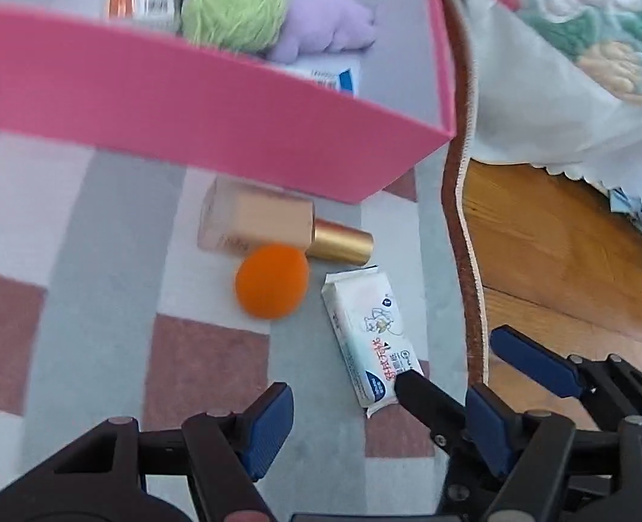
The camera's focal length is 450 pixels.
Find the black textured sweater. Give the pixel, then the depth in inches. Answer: Black textured sweater not visible
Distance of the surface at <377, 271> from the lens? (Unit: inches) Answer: 11.6 inches
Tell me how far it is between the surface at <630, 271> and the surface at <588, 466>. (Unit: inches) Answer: 25.4 inches
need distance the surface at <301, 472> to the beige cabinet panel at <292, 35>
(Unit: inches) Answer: Not in this picture
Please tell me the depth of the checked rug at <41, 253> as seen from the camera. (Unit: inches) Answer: 8.5 inches
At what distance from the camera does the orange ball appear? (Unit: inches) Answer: 9.4 inches
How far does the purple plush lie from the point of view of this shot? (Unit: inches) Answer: 13.2 inches
